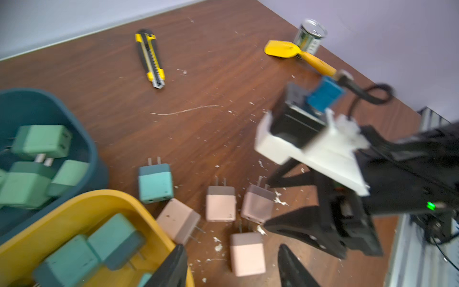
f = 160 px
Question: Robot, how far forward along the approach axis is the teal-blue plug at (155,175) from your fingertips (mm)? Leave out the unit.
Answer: 124

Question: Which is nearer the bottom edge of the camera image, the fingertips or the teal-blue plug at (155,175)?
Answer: the fingertips

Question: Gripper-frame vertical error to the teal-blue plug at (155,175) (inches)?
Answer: down 1.4

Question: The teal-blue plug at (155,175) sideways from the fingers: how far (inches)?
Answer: left 4.0

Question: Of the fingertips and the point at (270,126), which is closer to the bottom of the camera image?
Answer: the fingertips

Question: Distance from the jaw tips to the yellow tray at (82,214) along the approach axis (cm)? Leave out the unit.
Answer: 6.6

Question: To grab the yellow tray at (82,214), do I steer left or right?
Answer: left

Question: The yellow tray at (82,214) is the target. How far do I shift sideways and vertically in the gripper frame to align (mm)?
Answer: left 159; down 43

